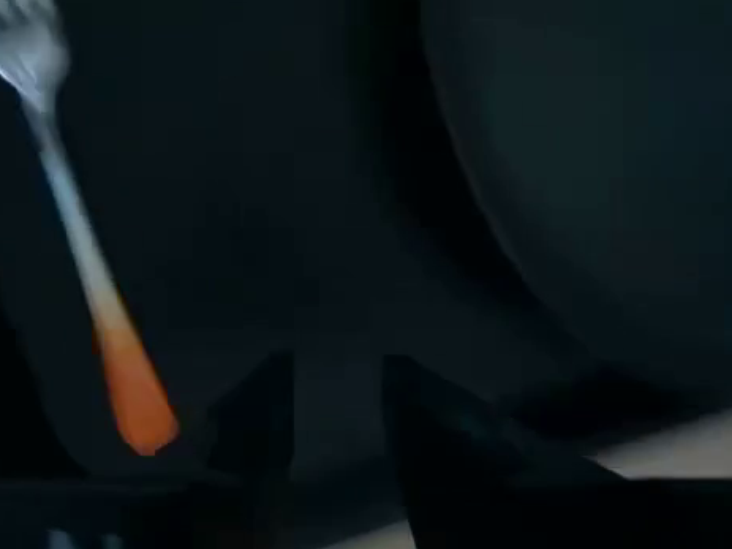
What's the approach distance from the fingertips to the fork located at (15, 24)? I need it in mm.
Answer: About 61 millimetres.
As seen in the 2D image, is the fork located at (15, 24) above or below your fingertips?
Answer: Above.
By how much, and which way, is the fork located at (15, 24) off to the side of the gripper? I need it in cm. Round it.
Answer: 9 centimetres to the left.
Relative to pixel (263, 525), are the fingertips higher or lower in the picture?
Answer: Higher.
